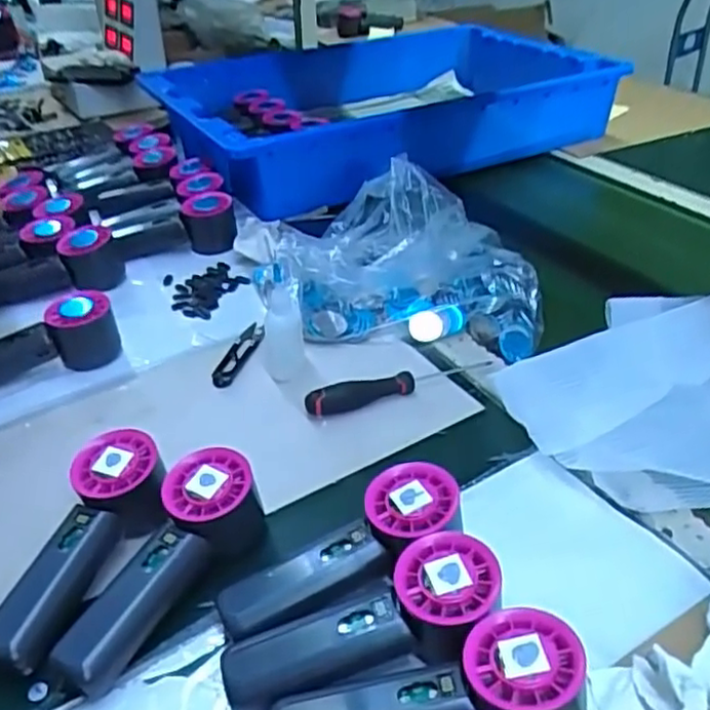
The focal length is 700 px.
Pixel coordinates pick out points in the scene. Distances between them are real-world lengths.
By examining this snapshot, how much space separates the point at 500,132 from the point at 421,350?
476 mm

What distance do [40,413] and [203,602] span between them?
262mm

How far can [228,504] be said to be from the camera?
430 millimetres

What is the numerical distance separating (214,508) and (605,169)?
0.793 m

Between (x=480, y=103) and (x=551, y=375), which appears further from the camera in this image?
(x=480, y=103)

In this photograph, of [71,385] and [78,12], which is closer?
[71,385]

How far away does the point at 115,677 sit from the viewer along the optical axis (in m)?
0.392

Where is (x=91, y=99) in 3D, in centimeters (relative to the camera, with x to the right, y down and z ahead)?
(-49.6, -48.2, 131.5)

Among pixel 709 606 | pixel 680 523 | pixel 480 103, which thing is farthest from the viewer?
pixel 480 103

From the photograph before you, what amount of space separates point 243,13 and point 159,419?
1220 millimetres

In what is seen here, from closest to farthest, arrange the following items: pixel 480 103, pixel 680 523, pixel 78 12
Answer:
pixel 680 523 → pixel 480 103 → pixel 78 12

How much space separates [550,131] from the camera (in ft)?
3.323

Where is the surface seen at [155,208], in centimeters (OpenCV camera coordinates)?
(-24.0, -17.6, 84.0)

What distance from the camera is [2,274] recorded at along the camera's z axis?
2.468 ft

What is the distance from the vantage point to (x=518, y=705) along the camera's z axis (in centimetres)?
31.9

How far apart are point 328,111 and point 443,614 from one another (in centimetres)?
102.6

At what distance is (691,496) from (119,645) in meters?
0.377

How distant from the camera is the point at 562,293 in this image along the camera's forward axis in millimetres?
740

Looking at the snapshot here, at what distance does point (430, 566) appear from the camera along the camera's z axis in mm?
379

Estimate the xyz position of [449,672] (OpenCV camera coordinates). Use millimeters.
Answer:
(47, 158, 347)

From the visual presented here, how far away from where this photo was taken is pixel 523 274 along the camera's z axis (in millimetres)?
691

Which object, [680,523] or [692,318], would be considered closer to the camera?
[680,523]

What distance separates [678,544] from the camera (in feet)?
1.481
